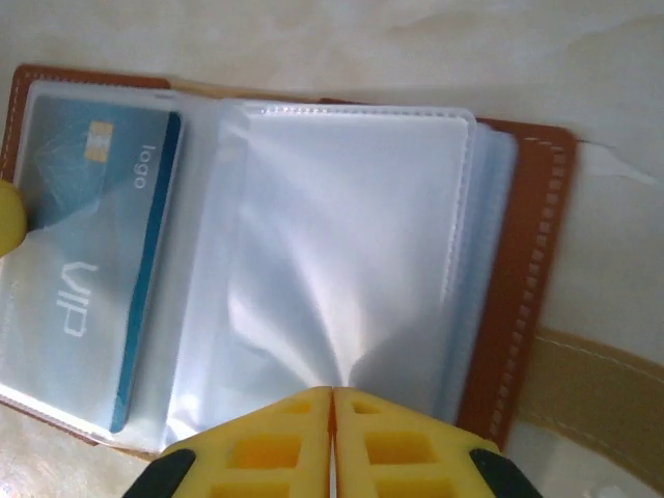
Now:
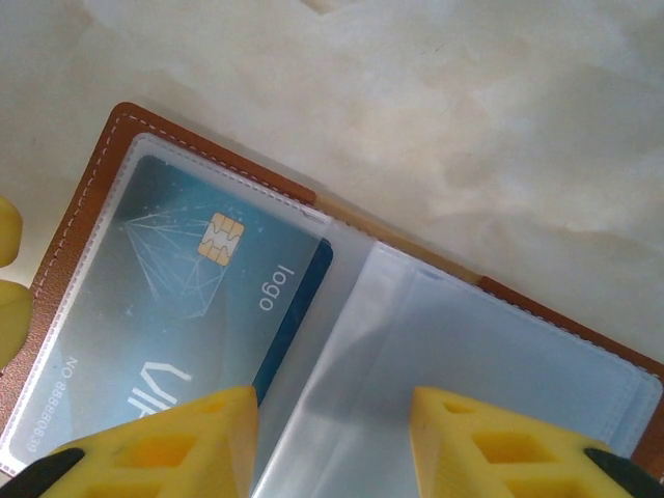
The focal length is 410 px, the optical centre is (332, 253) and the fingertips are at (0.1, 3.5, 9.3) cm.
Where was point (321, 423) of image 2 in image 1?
[211, 284]
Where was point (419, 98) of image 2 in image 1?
out of view
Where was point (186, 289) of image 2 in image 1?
[81, 193]
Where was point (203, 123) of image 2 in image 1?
[81, 61]
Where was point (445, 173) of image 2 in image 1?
[278, 21]
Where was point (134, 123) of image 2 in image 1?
[29, 78]
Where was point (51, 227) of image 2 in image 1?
out of view
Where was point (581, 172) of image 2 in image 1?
out of view
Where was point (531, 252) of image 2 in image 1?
[370, 61]
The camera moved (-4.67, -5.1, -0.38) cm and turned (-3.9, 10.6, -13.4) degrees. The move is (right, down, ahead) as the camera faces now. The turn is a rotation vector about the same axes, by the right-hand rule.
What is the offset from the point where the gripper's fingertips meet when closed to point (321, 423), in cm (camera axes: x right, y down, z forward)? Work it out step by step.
In image 1: (211, 284)
Lens distortion: small
With the camera's turn undone = (211, 284) rotated by (3.9, -10.6, 13.4) degrees = (123, 217)
Disparity in y = 217 - 423 = -206 px
Pixels from centre = 217 - 253 = -36 px
Depth = (focal length * move down - pixels from centre * move ahead) / disparity = (410 * (-5.1) - (-36) * (-0.38)) / (-206) = (-2091 - 13.68) / (-206) = -2104.68 / (-206) = 10.2 cm
Right of the camera = (x - centre x) * depth / focal length = (321 - 332) * 10.2 / 410 = -0.3 cm
Down from the camera = (y - centre y) * depth / focal length = (423 - 253) * 10.2 / 410 = 4.2 cm
From the fingertips = (right, down, depth) - fingertips = (-0.3, 4.2, 10.2) - (0.1, 3.5, 9.3) = (-0.4, 0.7, 0.9) cm
Would closing now pinch that exact spot? maybe
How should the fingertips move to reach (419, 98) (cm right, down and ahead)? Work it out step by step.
In image 1: out of view, so can't triangulate
Estimated depth: about 10.2 cm
Right of the camera = (x - centre x) * depth / focal length = (419 - 332) * 10.2 / 410 = 2.2 cm
Down from the camera = (y - centre y) * depth / focal length = (98 - 253) * 10.2 / 410 = -3.9 cm
From the fingertips = (right, down, depth) - fingertips = (2.2, -3.9, 10.2) - (0.1, 3.5, 9.3) = (2.1, -7.4, 0.9) cm
Would closing now pinch that exact spot? no
